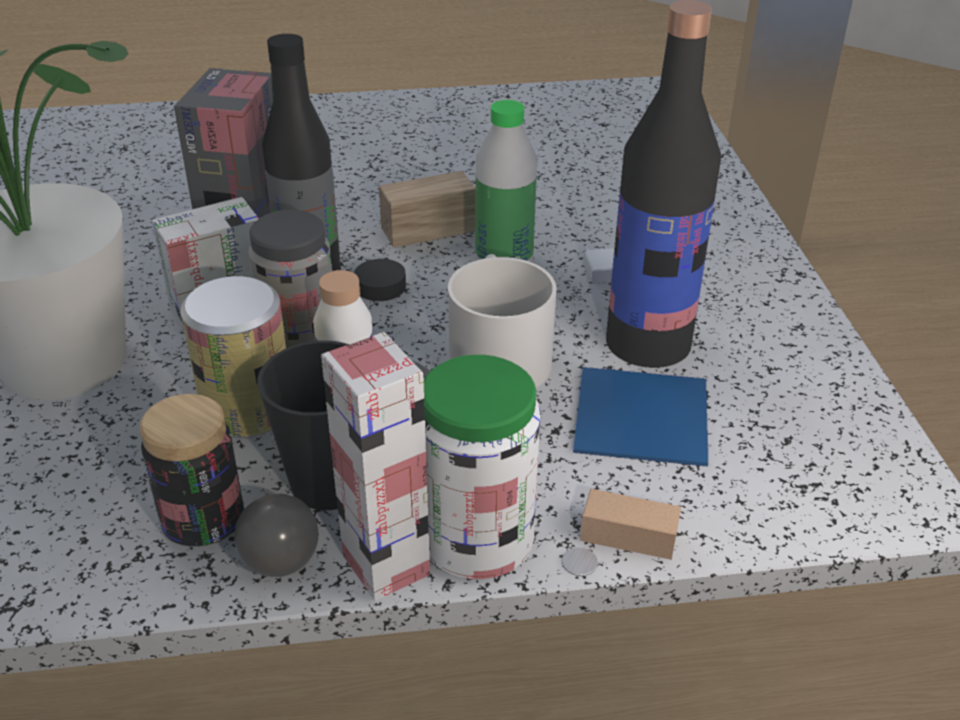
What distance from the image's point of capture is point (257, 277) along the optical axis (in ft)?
2.901

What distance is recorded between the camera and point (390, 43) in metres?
3.271

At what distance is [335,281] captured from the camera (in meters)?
0.833

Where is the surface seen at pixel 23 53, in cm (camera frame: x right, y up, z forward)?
(-134.1, 90.0, 319.7)

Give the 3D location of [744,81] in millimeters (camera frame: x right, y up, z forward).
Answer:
(512, 540, 2109)

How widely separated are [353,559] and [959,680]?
110.9 centimetres

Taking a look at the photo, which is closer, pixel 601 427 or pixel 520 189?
pixel 601 427

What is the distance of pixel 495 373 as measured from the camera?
27.72 inches

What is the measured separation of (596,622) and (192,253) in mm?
905

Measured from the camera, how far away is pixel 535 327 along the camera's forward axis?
0.875 m

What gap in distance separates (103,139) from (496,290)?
0.591m

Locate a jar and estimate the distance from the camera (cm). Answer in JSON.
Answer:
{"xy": [191, 469], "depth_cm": 72.3}

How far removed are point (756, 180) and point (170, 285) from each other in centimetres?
156.8

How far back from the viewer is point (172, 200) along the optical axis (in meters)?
1.159

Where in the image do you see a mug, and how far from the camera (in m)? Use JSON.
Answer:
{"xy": [503, 297], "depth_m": 0.950}

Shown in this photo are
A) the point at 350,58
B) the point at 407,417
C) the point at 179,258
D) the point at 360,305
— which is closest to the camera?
the point at 407,417

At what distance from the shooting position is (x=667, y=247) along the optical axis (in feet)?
2.831

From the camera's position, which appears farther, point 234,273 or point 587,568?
point 234,273

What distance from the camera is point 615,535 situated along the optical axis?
2.517 feet
